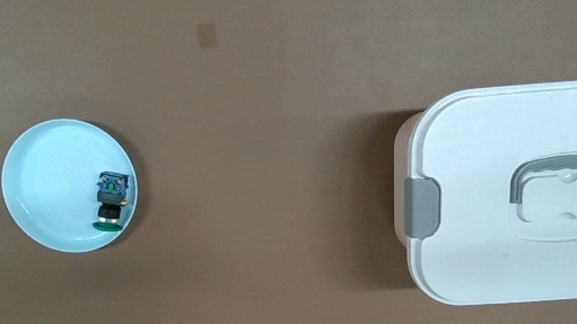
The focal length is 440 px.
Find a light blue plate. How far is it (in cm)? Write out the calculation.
Position in the image: (46, 178)
Edge pixels: (1, 185), (138, 185)
Span in pixels = 138 - 1 = 137 px
Real span ~ 18.8 cm
Distance = focal length * real span / span in pixels = 440 * 18.8 / 137 = 60.4 cm
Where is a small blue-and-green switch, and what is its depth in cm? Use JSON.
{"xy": [114, 199], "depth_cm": 58.7}
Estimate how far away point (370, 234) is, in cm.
63.1
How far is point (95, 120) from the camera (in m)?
0.598
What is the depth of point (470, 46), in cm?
57.8
